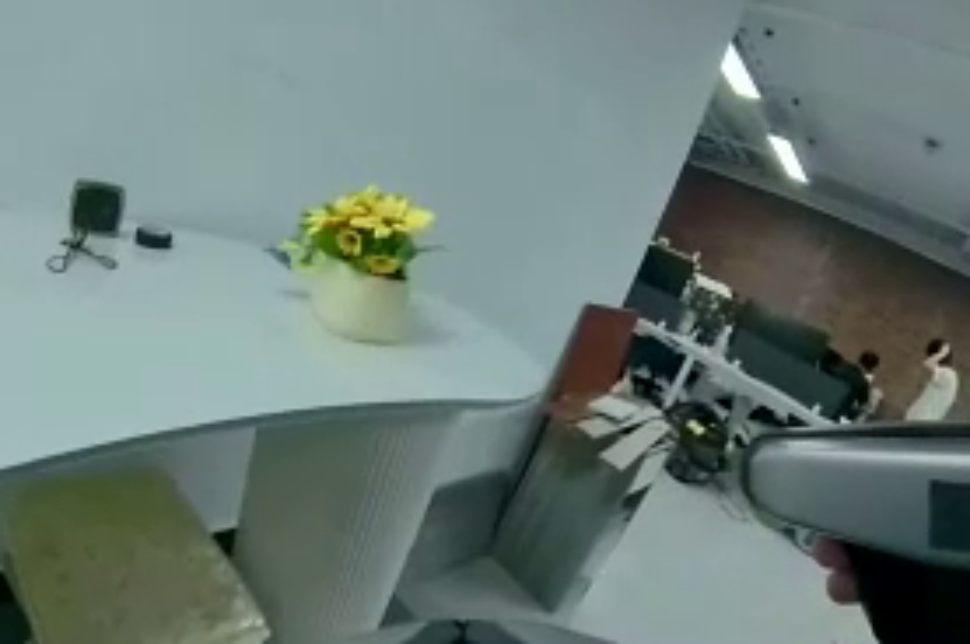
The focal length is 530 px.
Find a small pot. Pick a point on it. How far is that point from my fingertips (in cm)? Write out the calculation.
Where the fingertips would meet: at (511, 604), depth ≈ 11.0 cm
Small pot: at (365, 306), depth ≈ 57.5 cm
Ahead = object depth - fingertip depth = 57.5 - 11.0 = 46.5 cm
Right of the fingertips ≈ -12.9 cm
Down from the fingertips ≈ -11.5 cm
Straight-line distance = √(ahead² + right² + down²) = √(46.5² + (-12.9)² + (-11.5)²) = 49.6 cm
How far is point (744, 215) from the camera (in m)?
5.671
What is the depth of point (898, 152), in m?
3.491
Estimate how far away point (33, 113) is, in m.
0.524
